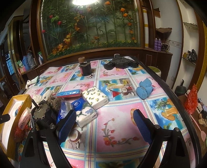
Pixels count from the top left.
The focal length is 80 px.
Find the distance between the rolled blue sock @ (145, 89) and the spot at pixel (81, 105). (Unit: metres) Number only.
0.177

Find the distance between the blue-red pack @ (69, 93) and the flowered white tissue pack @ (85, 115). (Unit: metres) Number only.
0.087

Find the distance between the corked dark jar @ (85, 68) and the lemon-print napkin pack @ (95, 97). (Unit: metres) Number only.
0.196

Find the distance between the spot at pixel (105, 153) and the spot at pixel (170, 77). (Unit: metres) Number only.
1.633

